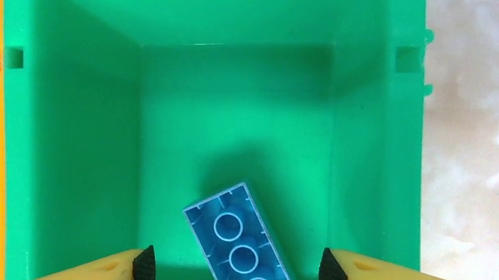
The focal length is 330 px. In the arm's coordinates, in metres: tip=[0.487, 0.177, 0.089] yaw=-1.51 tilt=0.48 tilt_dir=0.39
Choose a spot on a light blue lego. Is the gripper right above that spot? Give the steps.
Light blue lego: at (244, 267)
Spot straight below the gripper: (256, 218)
Gap right in the image ≈ -0.004 m
Gap up in the image ≈ -0.020 m
Image right, in the arm's axes = (cos(yaw), sin(yaw)) = (cos(-1.51), sin(-1.51)) = (0.061, -0.998)
Image up, in the arm's axes = (-sin(yaw), cos(yaw)) = (0.998, 0.061)
Move = gap right × image right + gap up × image up = -0.004 × (0.061, -0.998) + (-0.020) × (0.998, 0.061) = (-0.020, 0.003) m
New position = tip + move = (0.487, 0.177) + (-0.020, 0.003) = (0.467, 0.180) m
Length of the move = √((-0.020)² + 0.003²) = 0.02022 m
Lined up (within 0.02 m)? 0.02022 ≥ 0.02, so no
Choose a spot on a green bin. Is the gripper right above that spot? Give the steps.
Green bin: at (69, 148)
Spot straight below the gripper: (256, 218)
Gap right in the image ≈ -0.064 m
Gap up in the image ≈ 0.033 m
Image right, in the arm's axes = (cos(yaw), sin(yaw)) = (cos(-1.51), sin(-1.51)) = (0.061, -0.998)
Image up, in the arm's axes = (-sin(yaw), cos(yaw)) = (0.998, 0.061)
Move = gap right × image right + gap up × image up = -0.064 × (0.061, -0.998) + 0.033 × (0.998, 0.061) = (0.029, 0.066) m
New position = tip + move = (0.487, 0.177) + (0.029, 0.066) = (0.516, 0.243) m
Length of the move = √(0.029² + 0.066²) = 0.072 m
Lined up (within 0.02 m)? 0.072 ≥ 0.02, so no
